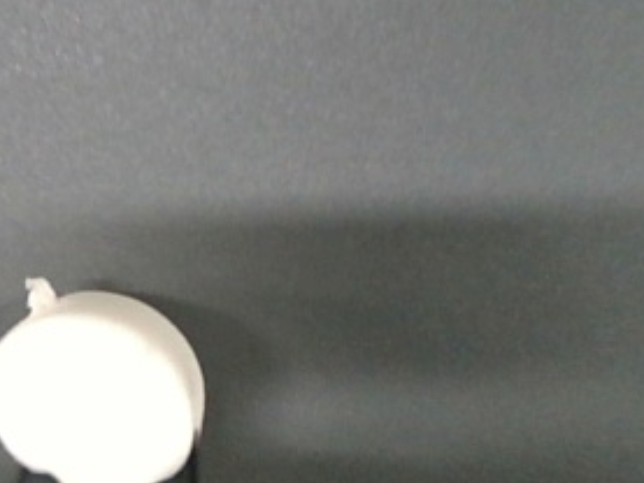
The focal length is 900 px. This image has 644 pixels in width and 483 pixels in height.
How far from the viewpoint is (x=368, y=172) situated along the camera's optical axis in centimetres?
17.3

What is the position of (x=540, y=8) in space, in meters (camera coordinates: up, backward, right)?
(0.044, -0.173, 0.040)

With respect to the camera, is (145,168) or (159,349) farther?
(145,168)

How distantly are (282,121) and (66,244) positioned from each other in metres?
0.048

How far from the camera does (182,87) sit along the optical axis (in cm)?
16.7

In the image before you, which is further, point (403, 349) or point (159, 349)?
point (403, 349)

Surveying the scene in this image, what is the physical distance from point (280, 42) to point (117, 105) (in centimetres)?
3.3

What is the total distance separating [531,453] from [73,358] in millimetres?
92

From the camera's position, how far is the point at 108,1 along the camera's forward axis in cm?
16.4

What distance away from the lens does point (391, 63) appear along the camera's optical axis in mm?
171

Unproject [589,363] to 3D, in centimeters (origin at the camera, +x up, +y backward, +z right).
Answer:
(-2.3, -18.1, 4.9)

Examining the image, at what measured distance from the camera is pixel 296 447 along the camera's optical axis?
0.178 m

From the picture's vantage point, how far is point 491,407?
0.593 feet

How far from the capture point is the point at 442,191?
0.573 feet

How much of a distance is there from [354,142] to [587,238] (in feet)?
0.154

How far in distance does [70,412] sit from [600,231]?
10.3 centimetres

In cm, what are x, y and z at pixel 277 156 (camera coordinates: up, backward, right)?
(1.6, -17.1, -0.9)

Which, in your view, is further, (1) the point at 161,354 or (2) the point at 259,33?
(2) the point at 259,33

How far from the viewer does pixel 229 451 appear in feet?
0.580

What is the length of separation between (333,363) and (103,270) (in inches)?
1.87

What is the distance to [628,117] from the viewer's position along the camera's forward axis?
0.580ft
